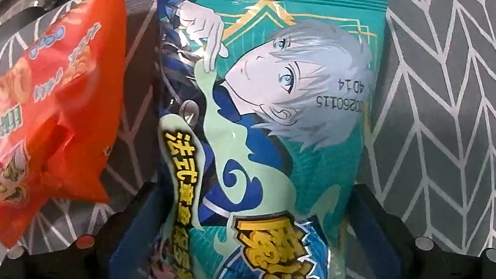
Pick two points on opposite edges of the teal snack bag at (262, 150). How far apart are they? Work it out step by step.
Physical span ≈ 7.6 cm
Edges: (159, 140), (359, 161)
Span in pixels = sqrt((359 - 159)^2 + (161 - 140)^2) = 201 px
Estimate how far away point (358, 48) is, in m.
0.093
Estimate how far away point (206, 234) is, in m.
0.092
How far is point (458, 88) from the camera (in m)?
0.113
